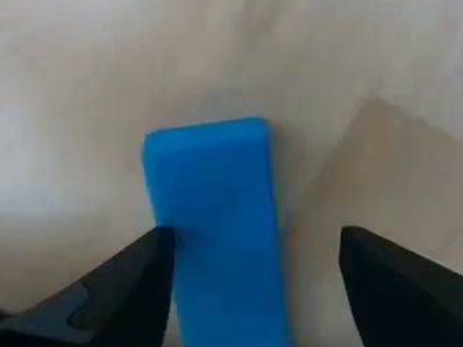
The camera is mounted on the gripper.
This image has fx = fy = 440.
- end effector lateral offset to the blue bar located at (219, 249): Left: 0.2 inches.
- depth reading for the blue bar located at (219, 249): 4.5 inches.
